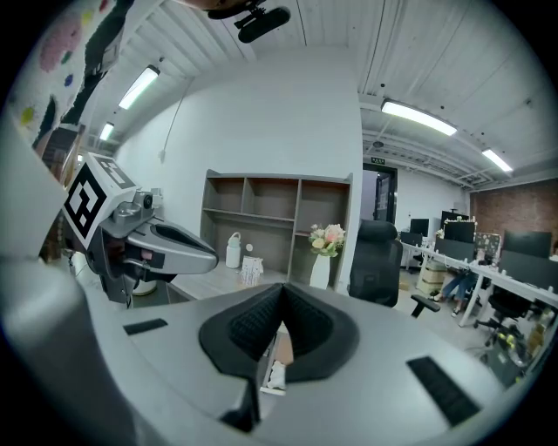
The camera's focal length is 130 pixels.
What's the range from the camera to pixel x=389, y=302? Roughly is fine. 78cm
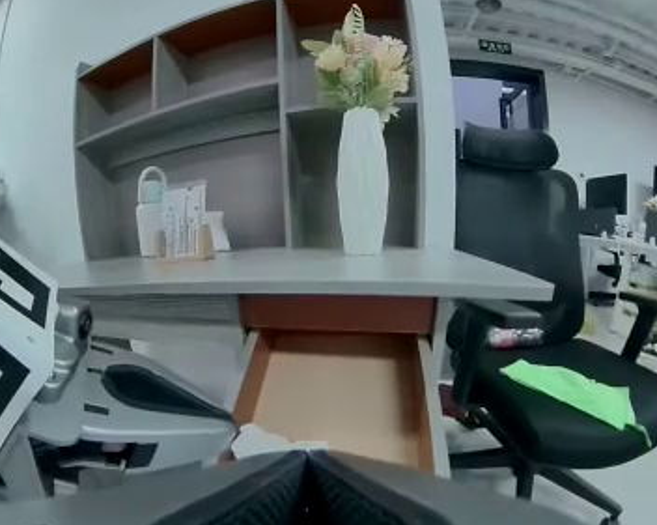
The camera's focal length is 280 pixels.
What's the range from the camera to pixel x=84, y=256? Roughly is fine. 65cm
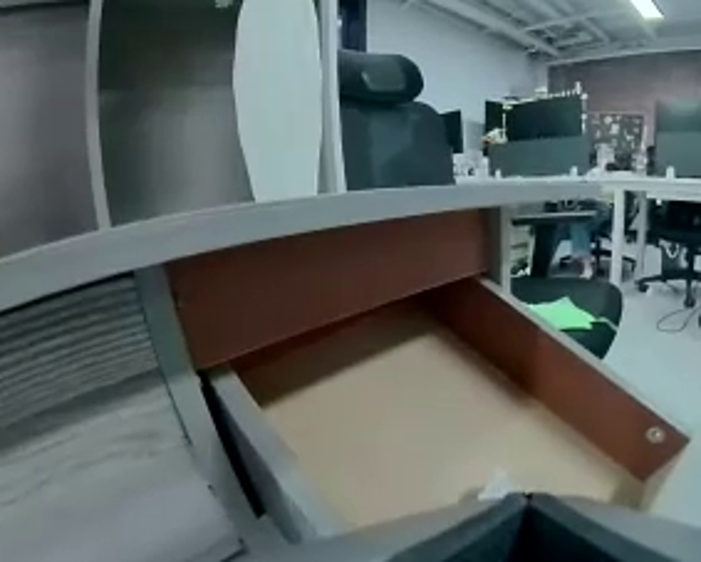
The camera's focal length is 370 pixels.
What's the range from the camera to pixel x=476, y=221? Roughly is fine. 25cm
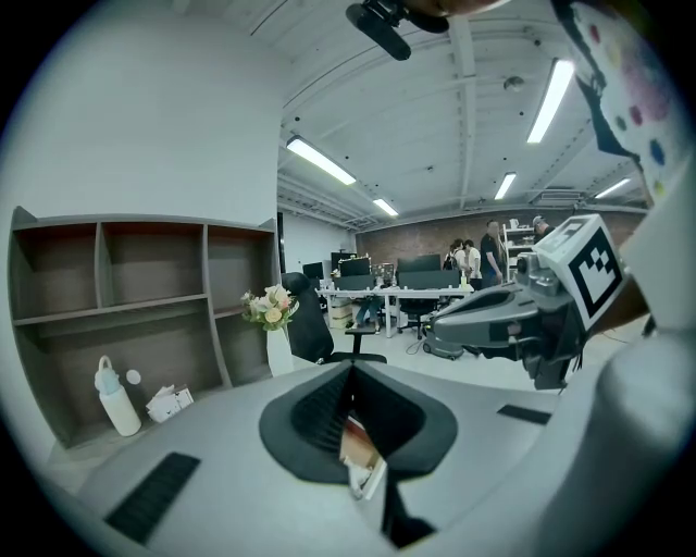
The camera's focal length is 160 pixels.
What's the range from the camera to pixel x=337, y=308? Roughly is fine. 314cm
